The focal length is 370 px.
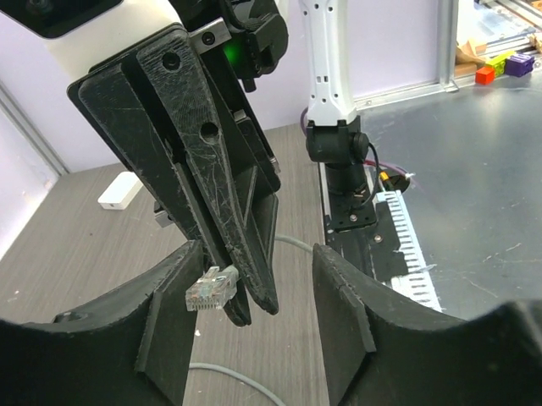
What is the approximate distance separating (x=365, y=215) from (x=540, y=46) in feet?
1.989

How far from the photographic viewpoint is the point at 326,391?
0.417 m

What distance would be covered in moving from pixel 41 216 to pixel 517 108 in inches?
41.40

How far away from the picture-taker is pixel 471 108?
0.730 meters

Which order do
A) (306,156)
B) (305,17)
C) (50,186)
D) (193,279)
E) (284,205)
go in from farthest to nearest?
(50,186)
(306,156)
(284,205)
(305,17)
(193,279)

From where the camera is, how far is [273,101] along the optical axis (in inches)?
33.83

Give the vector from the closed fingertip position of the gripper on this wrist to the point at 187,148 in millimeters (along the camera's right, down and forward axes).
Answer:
(-29, -42, 6)

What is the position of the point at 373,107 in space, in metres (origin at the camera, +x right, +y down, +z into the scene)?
(0.227, -0.212, 0.822)

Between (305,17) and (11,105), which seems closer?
(305,17)

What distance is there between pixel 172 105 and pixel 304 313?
40.5cm

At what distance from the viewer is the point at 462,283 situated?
18.43 inches

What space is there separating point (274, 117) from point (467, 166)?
17.41 inches

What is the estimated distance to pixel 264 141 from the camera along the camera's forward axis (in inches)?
8.05

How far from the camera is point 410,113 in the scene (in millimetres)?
771

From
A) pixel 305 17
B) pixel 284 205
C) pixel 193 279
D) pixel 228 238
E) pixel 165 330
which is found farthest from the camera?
pixel 284 205

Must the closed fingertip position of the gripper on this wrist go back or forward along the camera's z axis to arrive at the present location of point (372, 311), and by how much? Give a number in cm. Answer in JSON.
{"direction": "back", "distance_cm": 7.2}

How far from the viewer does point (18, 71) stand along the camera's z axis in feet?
2.744

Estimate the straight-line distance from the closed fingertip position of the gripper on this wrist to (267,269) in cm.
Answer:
2.0

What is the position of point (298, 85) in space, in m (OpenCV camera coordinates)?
(0.062, -0.268, 0.833)

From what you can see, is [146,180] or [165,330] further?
[146,180]

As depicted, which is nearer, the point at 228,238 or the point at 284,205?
the point at 228,238

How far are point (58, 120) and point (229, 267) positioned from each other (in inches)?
38.00

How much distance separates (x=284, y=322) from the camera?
19.49 inches

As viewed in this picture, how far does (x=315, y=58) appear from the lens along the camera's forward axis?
0.497 meters

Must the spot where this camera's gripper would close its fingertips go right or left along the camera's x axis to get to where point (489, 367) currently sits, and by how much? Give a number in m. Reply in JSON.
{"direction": "right", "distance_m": 0.029}

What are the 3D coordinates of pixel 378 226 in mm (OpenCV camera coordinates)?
(165, 36, 569)

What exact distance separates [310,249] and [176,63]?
0.446 metres
